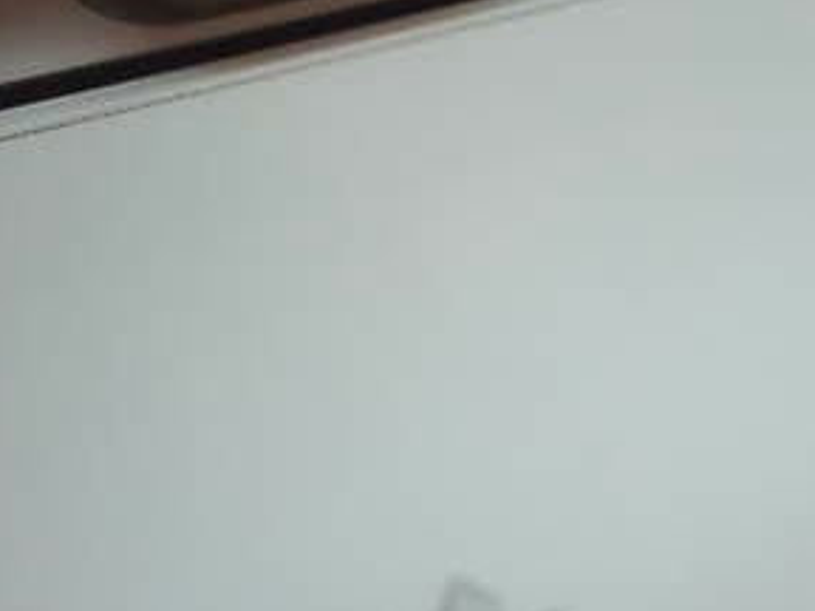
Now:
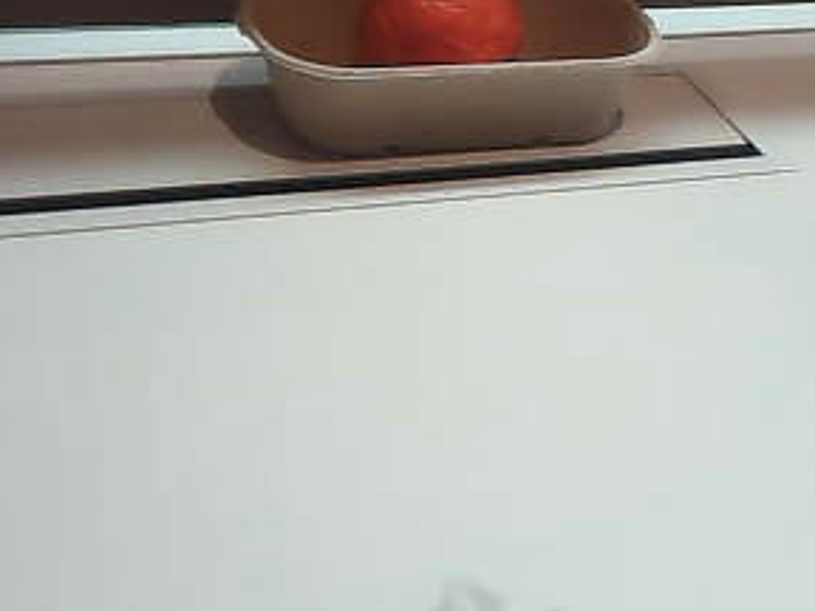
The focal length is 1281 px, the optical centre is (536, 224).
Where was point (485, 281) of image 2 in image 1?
[382, 172]
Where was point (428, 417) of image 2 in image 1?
[333, 372]
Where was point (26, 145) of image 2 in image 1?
out of view
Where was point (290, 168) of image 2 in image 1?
[142, 37]
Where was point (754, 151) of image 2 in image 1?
out of view
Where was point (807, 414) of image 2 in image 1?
[749, 306]
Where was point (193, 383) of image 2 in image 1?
[62, 363]
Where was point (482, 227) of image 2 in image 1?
[373, 95]
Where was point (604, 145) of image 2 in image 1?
out of view
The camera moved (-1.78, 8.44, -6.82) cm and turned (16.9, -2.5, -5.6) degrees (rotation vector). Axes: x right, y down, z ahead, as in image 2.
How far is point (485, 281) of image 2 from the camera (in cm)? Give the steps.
In image 1: (382, 172)
Lens distortion: small
Without the rotation = (382, 172) rotated by (-16.9, 2.5, 5.6) degrees = (422, 543)
Disparity in y = 543 − 281 = 262 px
Pixels from centre = 543 − 224 = 319 px
Depth = (focal length × move down − pixels from centre × move ahead) / disparity = (1281 × 8.44 − 319 × (-6.82)) / 262 = (10811.64 − (-2175.58)) / 262 = 12987.22 / 262 = 49.6 cm
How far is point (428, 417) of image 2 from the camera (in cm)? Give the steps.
In image 1: (333, 372)
Lens distortion: small
Without the rotation = (333, 372) rotated by (-16.9, 2.5, 5.6) degrees = (342, 758)
Disparity in y = 758 − 417 = 341 px
Pixels from centre = 758 − 224 = 534 px
Depth = (focal length × move down − pixels from centre × move ahead) / disparity = (1281 × 8.44 − 534 × (-6.82)) / 341 = (10811.64 − (-3641.88)) / 341 = 14453.52 / 341 = 42.4 cm
